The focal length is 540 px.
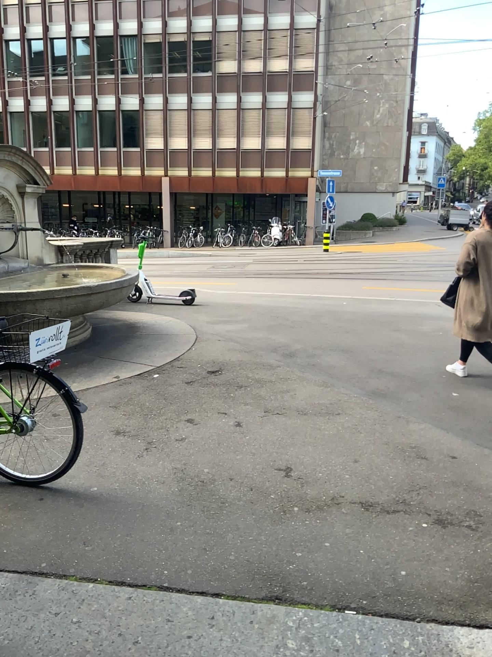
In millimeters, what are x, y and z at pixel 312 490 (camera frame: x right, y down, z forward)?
(381, 950, 3059)

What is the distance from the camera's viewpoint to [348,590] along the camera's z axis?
222 centimetres

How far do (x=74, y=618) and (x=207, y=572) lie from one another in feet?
1.82

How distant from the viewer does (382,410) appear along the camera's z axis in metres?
4.32

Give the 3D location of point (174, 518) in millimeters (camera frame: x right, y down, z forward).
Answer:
(-356, 990, 2732)

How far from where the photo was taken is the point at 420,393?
15.4 feet

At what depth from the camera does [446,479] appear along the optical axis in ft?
10.5

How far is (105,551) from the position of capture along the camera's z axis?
245cm

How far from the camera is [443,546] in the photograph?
2.54m

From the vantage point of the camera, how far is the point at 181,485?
121 inches

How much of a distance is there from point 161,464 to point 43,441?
841mm

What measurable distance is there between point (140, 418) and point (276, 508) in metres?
1.56

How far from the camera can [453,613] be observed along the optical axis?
2.10 m

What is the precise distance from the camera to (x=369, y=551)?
8.18 ft

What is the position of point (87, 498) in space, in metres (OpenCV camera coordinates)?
(-0.85, 0.95, 2.91)

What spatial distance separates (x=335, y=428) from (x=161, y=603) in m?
2.12

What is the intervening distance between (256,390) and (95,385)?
1.42 meters
